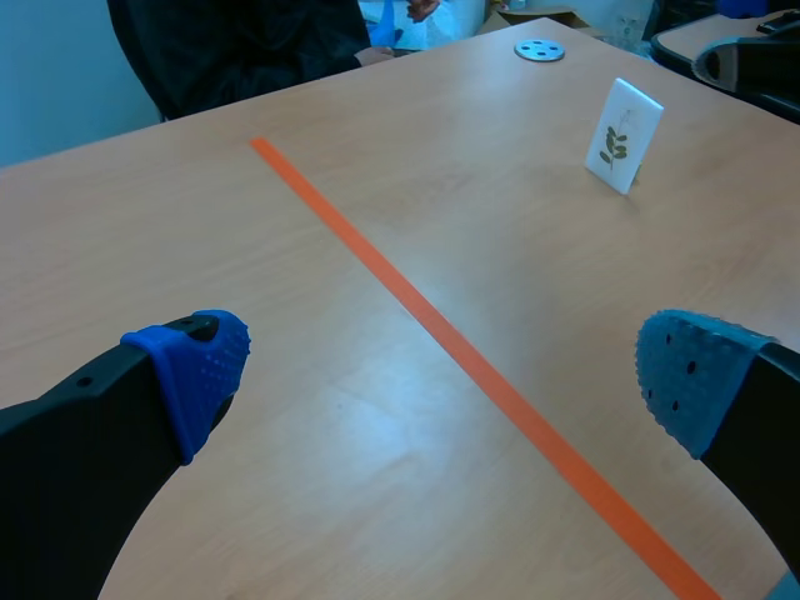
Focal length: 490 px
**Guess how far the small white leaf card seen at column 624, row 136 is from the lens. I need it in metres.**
Roughly 0.476 m from the viewpoint.

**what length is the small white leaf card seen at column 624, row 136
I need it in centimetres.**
It comes to about 8.9 cm.

